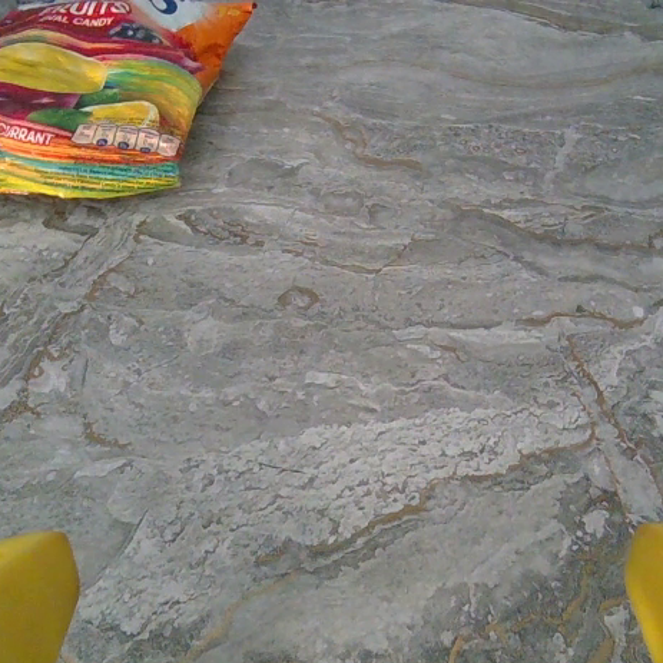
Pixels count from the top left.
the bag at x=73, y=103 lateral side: Left
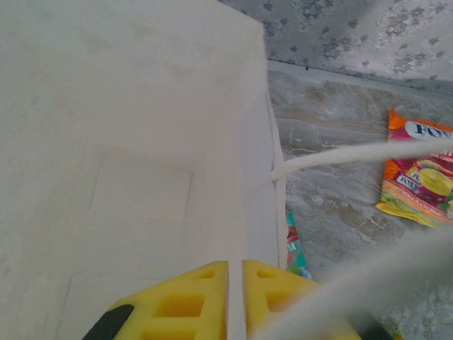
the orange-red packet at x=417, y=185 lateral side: Right
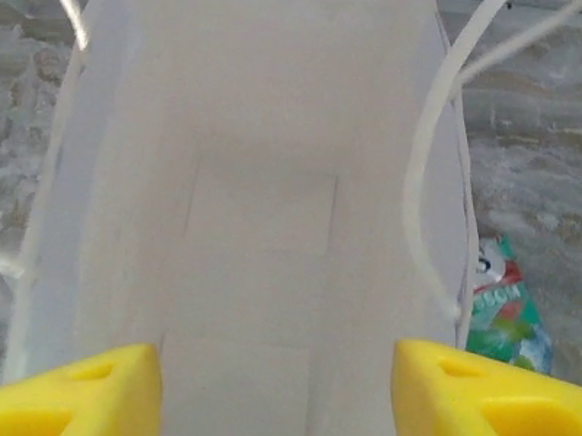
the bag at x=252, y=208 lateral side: Left
